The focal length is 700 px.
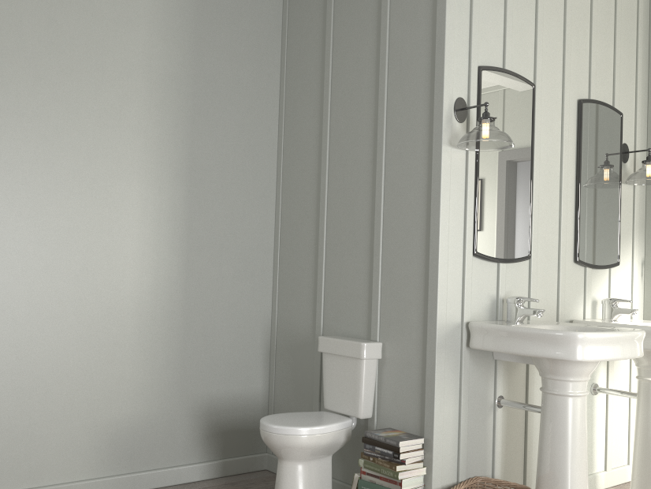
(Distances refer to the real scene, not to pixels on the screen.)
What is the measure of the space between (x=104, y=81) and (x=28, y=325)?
46.2 inches

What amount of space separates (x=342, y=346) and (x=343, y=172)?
86cm

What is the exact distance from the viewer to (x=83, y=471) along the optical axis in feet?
10.3

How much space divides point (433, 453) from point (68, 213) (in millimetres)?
1909

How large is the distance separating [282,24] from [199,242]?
134cm

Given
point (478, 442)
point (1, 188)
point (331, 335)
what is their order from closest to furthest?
1. point (1, 188)
2. point (478, 442)
3. point (331, 335)

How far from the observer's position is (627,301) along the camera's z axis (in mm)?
3601

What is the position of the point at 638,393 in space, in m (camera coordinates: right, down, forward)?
(1.52, 0.73, 3.48)

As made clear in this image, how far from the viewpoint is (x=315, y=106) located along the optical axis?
3.64 m

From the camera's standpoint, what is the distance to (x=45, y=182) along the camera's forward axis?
3.04 metres

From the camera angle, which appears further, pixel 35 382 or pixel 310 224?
pixel 310 224

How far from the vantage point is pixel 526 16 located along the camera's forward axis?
337 cm

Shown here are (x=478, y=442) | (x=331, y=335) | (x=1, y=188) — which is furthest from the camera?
(x=331, y=335)

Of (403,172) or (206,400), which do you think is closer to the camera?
(403,172)

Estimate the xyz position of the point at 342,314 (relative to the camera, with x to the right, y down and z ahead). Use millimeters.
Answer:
(81, 339, 3394)

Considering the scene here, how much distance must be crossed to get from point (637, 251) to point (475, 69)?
5.36ft

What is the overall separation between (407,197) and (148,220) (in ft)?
4.11

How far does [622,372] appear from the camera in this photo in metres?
3.91

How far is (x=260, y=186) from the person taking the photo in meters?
3.79

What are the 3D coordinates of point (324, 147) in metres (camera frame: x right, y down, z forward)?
(-0.01, -0.49, 3.55)

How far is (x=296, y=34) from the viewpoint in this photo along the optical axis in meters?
3.80

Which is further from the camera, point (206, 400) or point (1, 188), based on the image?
point (206, 400)

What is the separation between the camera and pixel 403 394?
3064 millimetres
